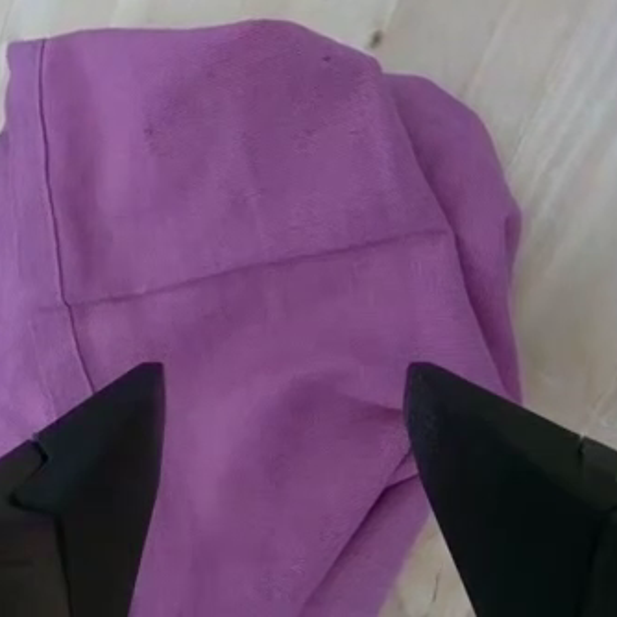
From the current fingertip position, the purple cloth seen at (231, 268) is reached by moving 1.2 cm to the left, 0.4 cm up and 6.2 cm forward.
